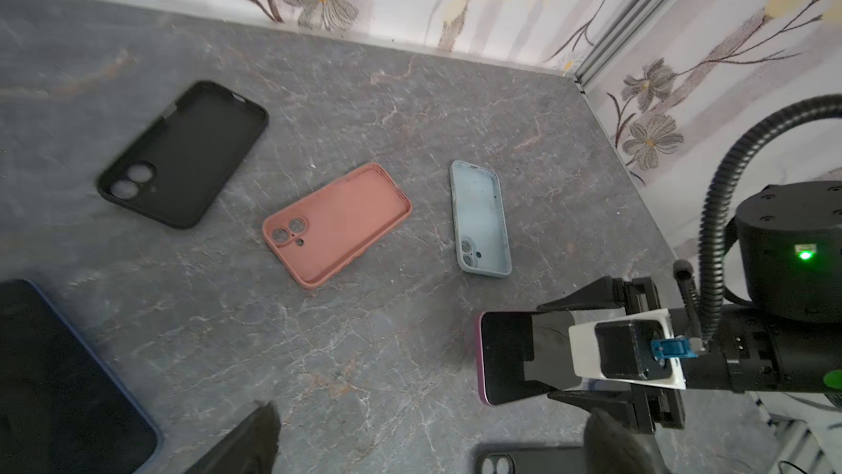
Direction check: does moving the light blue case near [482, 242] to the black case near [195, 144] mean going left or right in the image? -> left
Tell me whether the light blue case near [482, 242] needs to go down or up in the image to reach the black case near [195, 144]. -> up
